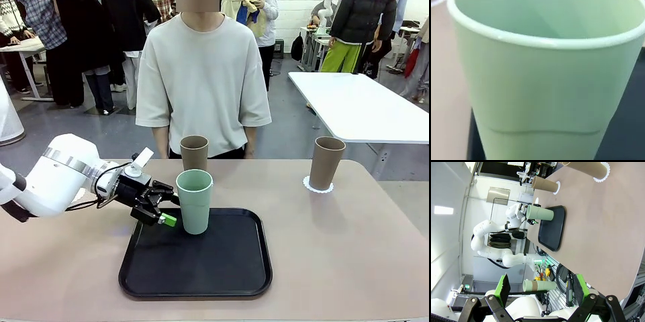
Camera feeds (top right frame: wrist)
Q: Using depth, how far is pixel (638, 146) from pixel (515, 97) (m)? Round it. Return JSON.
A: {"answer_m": 0.19}
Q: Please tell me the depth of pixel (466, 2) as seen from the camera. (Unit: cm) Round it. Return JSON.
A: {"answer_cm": 11}
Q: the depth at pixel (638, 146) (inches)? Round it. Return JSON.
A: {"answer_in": 9}
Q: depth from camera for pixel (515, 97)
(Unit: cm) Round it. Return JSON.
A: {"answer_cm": 9}
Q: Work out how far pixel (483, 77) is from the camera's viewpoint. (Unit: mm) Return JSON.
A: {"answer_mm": 92}
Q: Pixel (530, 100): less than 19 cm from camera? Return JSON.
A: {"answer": true}
